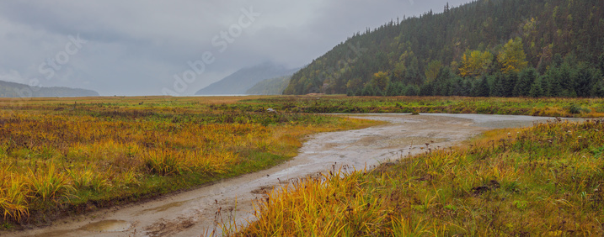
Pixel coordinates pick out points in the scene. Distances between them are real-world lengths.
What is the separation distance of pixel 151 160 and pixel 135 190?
6.39 feet

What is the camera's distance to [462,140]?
2094cm

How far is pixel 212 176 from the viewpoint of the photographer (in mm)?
11732

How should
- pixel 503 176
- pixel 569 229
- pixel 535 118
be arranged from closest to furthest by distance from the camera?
1. pixel 569 229
2. pixel 503 176
3. pixel 535 118

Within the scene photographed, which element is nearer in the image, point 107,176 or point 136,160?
point 107,176

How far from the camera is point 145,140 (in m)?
15.8

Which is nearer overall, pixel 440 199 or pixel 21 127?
pixel 440 199

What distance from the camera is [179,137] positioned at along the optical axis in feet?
57.7

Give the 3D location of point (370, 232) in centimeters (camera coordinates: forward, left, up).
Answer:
(607, -112, -196)

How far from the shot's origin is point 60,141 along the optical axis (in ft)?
46.3

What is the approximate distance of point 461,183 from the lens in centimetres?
897

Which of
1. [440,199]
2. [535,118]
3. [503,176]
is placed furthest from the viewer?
[535,118]

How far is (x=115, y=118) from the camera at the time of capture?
101ft

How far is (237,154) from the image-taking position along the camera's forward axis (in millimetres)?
14464

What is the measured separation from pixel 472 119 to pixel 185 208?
119 ft

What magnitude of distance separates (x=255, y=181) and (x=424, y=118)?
32.6 meters

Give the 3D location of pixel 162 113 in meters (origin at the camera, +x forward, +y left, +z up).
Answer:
(39.48, 17.25, 0.66)

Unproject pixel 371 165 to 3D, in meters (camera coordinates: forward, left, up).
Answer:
(13.69, -2.59, -1.84)

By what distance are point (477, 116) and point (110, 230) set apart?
1742 inches

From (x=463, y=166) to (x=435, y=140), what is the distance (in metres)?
10.9

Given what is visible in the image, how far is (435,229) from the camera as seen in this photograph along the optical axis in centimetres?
558

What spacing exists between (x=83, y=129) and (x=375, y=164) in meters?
16.8

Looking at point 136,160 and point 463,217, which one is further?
point 136,160
